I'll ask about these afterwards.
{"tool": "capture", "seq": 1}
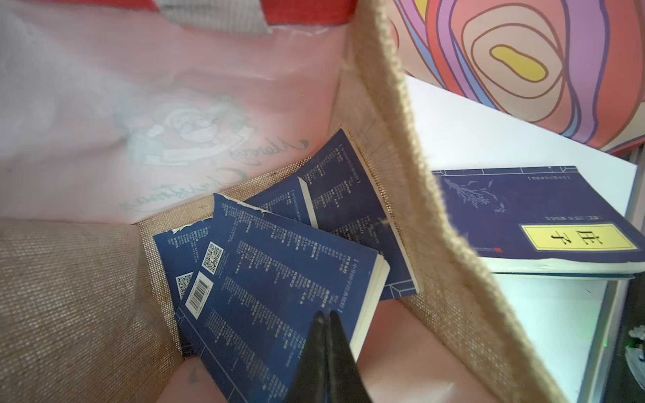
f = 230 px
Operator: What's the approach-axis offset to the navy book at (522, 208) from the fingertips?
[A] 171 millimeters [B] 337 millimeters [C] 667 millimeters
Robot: [A] 171 millimeters
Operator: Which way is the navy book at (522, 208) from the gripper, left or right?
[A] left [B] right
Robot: [B] right
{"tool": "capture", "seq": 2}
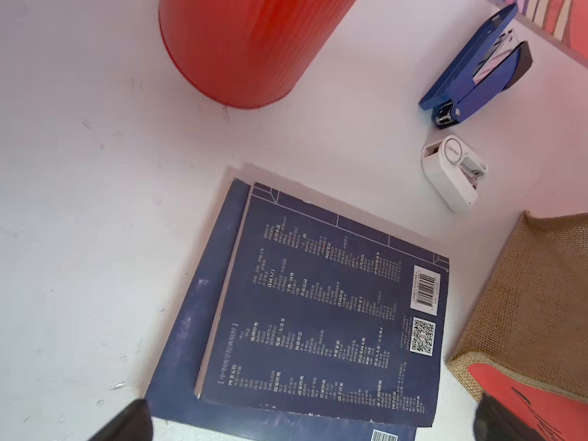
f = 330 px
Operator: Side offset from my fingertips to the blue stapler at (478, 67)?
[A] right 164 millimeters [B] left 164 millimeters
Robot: [A] right 164 millimeters
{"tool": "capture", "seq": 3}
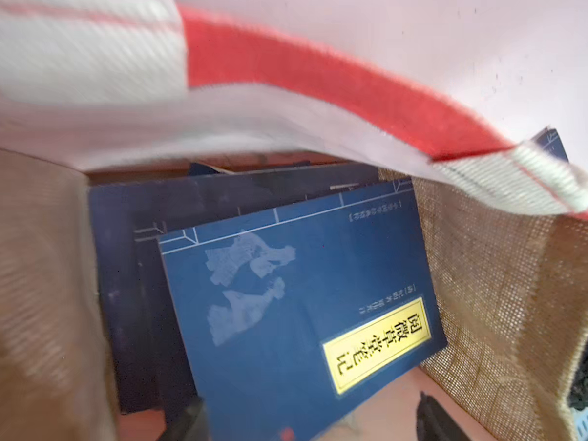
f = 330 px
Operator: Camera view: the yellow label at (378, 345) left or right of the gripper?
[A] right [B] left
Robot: [A] right
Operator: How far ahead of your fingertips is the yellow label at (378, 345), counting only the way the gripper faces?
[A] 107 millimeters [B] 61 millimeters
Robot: [A] 107 millimeters
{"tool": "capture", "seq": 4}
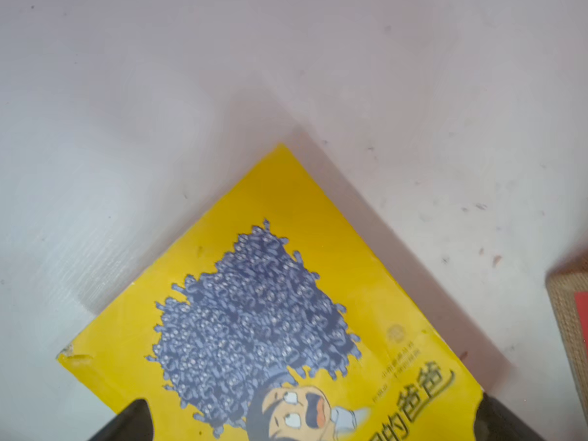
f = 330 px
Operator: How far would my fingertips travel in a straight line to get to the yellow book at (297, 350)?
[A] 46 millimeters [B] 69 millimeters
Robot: [B] 69 millimeters
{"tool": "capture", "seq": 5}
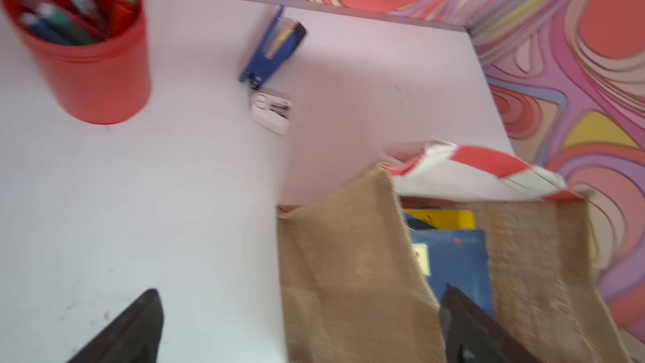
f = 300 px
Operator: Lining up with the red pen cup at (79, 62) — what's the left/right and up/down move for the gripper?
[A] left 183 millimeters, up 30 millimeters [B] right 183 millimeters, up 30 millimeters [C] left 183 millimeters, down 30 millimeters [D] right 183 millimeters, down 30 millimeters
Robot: [A] left 183 millimeters, up 30 millimeters
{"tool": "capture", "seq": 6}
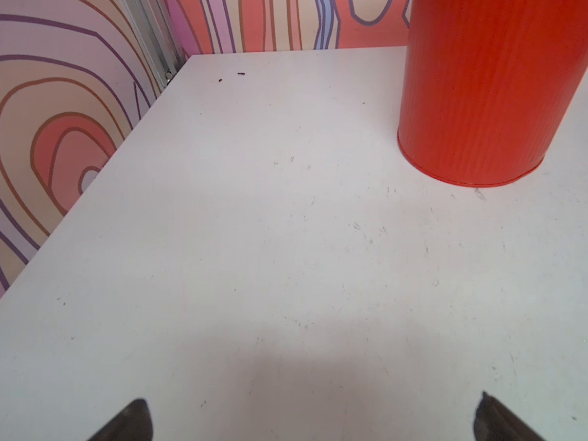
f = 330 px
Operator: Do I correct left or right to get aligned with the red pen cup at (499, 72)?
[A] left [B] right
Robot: [B] right
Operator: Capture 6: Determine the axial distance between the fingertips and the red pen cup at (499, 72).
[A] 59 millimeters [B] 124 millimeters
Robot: [B] 124 millimeters
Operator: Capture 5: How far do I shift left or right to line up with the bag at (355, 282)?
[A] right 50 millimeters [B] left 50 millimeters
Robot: [A] right 50 millimeters
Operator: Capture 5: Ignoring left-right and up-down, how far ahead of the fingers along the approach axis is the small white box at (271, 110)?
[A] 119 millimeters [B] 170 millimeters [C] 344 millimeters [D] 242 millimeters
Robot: [C] 344 millimeters
